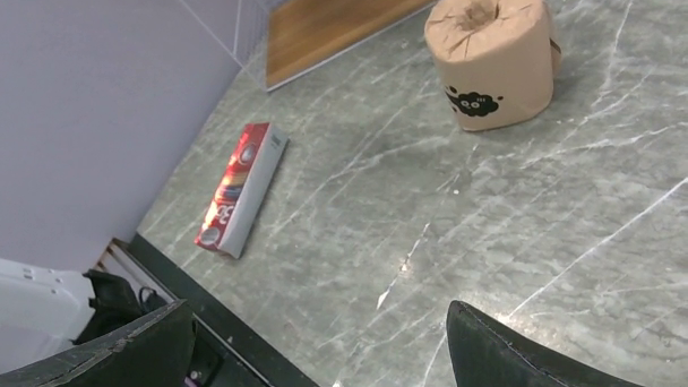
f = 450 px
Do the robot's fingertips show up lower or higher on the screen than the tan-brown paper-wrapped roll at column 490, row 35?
Lower.
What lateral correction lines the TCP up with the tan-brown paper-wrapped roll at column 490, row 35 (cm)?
Right 14.1 cm.
